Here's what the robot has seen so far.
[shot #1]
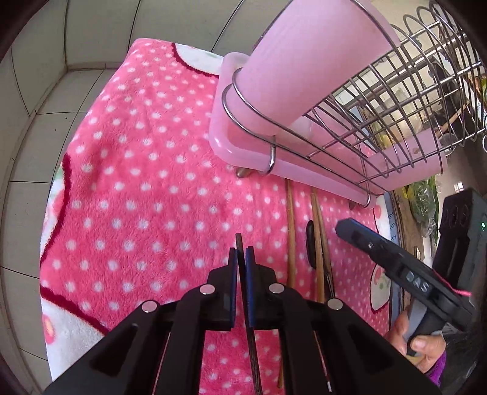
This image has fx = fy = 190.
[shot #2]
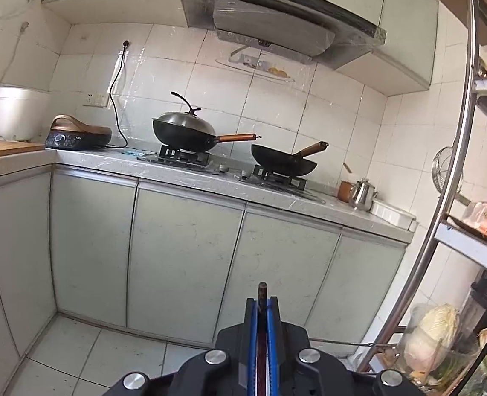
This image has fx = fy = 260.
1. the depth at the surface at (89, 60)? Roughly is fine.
123 centimetres
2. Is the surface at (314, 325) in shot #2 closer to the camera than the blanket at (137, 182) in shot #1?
no
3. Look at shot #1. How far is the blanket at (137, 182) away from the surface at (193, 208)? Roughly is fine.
5 centimetres
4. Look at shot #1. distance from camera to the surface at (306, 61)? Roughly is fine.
7 centimetres
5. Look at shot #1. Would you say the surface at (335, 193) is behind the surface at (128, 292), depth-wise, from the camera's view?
yes
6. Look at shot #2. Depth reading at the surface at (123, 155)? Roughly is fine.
95 centimetres
